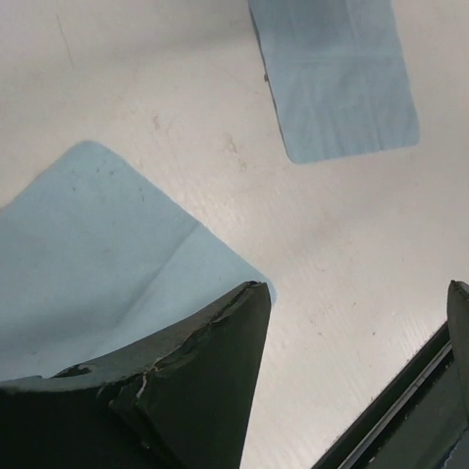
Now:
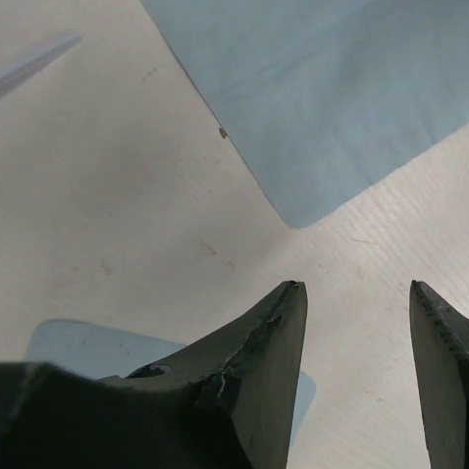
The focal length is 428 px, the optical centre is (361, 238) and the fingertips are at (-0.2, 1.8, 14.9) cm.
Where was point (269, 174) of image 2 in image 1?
[286, 117]
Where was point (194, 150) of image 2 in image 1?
[245, 79]
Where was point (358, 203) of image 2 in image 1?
[334, 164]
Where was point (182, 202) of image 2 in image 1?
[226, 107]
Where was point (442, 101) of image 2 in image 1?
[388, 127]
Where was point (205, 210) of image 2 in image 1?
[239, 119]
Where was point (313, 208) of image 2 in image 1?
[307, 153]
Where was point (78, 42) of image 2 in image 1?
out of view
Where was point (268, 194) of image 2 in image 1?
[282, 129]
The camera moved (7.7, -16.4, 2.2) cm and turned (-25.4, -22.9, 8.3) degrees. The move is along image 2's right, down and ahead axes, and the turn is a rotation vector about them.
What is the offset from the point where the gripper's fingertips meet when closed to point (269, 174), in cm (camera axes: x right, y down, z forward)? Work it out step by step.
Same point in image 1: (286, 117)
Lens distortion: small
With the camera's turn undone = (286, 117) rotated by (25.4, 22.9, -8.3) degrees = (427, -135)
Shift in y = -135 - 174 = -309 px
Pixels from centre = -135 - 238 = -373 px
Depth = (focal length * move down - pixels from centre * move ahead) / shift = (428 * (-16.4) - (-373) * 2.2) / (-309) = (-7019.2 - (-820.6)) / (-309) = -6198.6 / (-309) = 20.1 cm
Right of the camera = (x - centre x) * depth / focal length = (269 - 361) * 20.1 / 428 = -4.3 cm
Down from the camera = (y - centre y) * depth / focal length = (174 - 238) * 20.1 / 428 = -3.0 cm
Offset = (right, down, depth) - fingertips = (-4.3, -3.0, 20.1) - (-0.2, 1.8, 14.9) = (-4.1, -4.8, 5.2) cm
Between the fingers? no
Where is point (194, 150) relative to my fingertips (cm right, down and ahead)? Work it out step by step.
Same point in image 1: (245, 79)
Lens distortion: small
With the camera's turn undone = (245, 79) rotated by (25.4, 22.9, -8.3) degrees = (369, -174)
Shift in y = -174 - 150 = -324 px
Pixels from centre = -174 - 238 = -412 px
Depth = (focal length * move down - pixels from centre * move ahead) / shift = (428 * (-16.4) - (-412) * 2.2) / (-324) = (-7019.2 - (-906.4)) / (-324) = -6112.8 / (-324) = 18.9 cm
Right of the camera = (x - centre x) * depth / focal length = (194 - 361) * 18.9 / 428 = -7.4 cm
Down from the camera = (y - centre y) * depth / focal length = (150 - 238) * 18.9 / 428 = -3.9 cm
Offset = (right, down, depth) - fingertips = (-7.4, -3.9, 18.9) - (-0.2, 1.8, 14.9) = (-7.2, -5.7, 4.0) cm
Between the fingers? no
